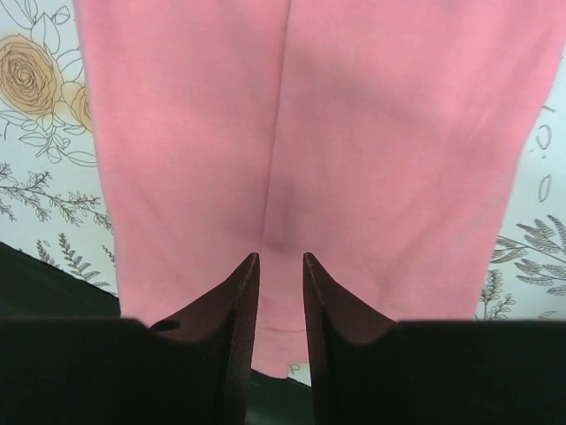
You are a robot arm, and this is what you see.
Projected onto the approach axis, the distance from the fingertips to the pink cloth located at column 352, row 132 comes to 5.6 cm.
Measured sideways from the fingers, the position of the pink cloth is 3.4 cm to the right.
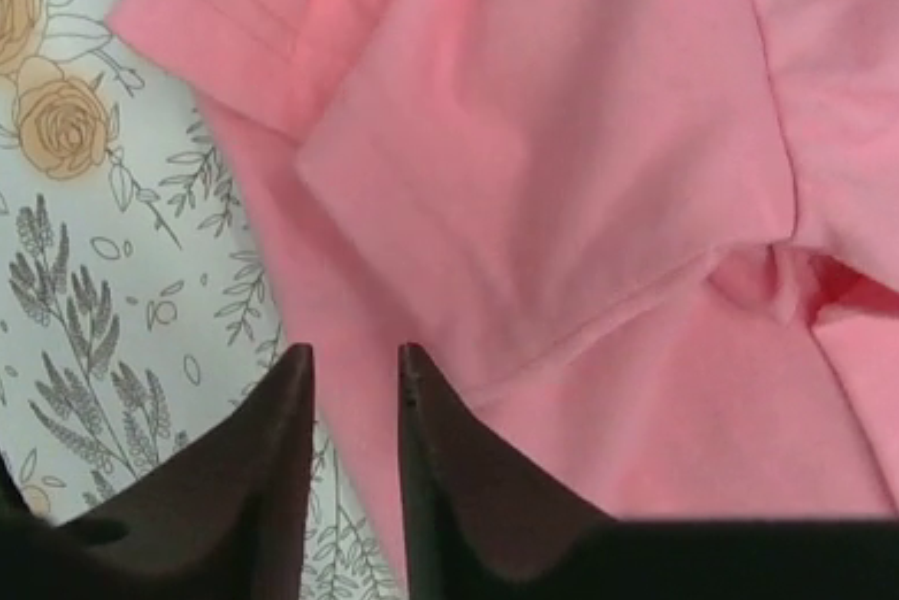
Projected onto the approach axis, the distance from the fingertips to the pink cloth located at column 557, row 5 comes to 8.2 cm.
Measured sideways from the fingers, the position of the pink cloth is 4.3 cm to the right.
